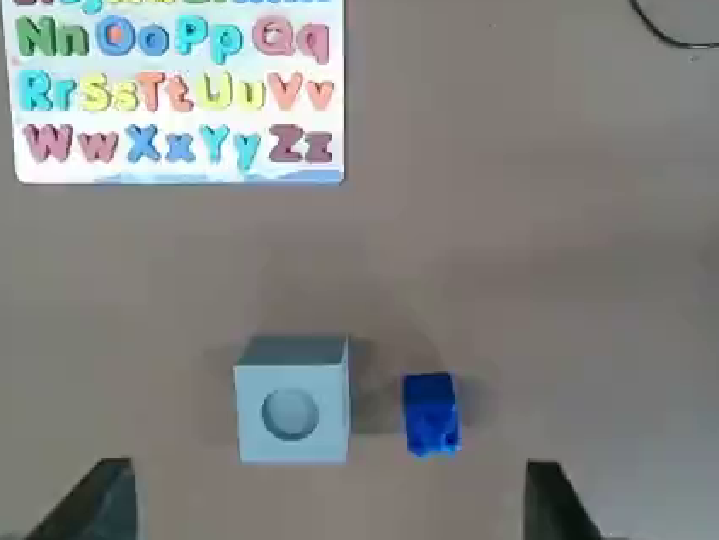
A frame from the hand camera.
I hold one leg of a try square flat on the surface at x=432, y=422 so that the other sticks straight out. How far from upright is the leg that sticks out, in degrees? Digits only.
49

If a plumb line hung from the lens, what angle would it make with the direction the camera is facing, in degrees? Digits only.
12

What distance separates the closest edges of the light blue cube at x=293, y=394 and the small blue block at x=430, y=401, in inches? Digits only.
1.8

